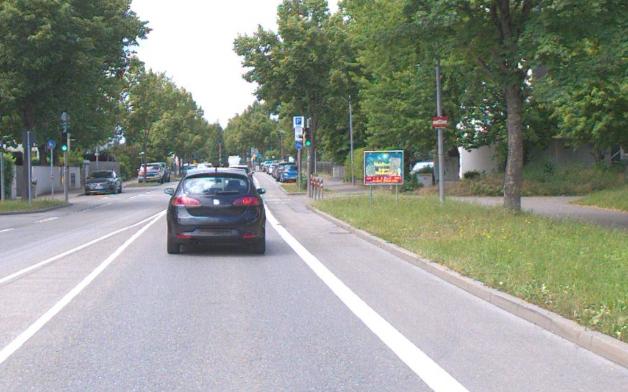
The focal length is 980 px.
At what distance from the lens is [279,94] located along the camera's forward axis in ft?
180

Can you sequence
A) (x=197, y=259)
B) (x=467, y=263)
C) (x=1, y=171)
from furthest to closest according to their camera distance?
(x=1, y=171), (x=197, y=259), (x=467, y=263)

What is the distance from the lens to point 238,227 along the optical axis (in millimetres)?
15714

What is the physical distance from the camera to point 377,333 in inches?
360

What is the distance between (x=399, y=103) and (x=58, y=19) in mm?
16035

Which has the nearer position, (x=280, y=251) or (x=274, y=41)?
(x=280, y=251)

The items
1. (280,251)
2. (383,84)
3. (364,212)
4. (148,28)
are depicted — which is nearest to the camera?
(280,251)

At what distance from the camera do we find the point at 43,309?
10.1 meters

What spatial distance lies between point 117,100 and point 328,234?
4787 centimetres

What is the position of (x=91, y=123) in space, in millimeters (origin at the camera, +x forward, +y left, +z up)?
(61987, 14216, 4374)

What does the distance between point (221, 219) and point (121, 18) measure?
2307 cm

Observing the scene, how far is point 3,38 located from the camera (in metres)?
36.6

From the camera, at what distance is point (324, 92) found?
53.0 meters

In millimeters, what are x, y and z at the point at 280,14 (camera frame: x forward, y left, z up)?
(54693, 1885, 9694)

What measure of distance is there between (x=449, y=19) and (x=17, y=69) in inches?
781

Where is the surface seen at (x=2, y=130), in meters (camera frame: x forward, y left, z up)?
(40.23, 12.98, 2.59)

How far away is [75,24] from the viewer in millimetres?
38334

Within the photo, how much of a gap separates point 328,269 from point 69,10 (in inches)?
960

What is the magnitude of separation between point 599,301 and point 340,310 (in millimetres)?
2629

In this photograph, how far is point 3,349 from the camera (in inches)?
312

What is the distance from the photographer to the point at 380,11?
44868 mm

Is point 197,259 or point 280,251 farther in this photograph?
point 280,251

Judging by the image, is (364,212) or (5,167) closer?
(364,212)
